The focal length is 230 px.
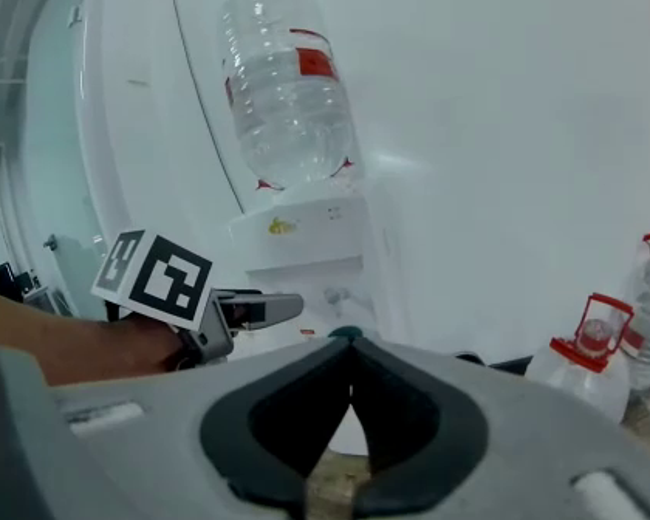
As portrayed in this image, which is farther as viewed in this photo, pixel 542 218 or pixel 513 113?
pixel 542 218

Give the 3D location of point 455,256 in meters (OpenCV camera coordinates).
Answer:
(0.372, -0.002, 0.609)

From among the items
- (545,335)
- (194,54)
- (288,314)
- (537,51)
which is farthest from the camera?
(545,335)

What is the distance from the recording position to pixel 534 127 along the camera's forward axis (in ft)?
1.300

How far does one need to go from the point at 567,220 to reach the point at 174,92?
53.18 inches

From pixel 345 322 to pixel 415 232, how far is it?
0.320 meters

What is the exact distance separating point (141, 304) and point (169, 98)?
2.975 ft

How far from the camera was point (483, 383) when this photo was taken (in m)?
0.063

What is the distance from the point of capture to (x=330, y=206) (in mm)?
361

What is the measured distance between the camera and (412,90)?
0.465 metres

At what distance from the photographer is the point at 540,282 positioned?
1.809 ft

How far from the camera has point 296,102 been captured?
0.368 meters

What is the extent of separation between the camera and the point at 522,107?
38.7cm

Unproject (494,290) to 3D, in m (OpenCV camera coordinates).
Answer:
(0.509, 0.109, 0.611)

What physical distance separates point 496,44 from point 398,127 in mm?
356

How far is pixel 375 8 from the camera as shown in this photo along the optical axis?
388mm

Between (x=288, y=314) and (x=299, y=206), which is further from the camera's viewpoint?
(x=299, y=206)

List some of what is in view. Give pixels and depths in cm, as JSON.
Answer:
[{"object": "dispenser", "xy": [307, 234], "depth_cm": 39.4}]
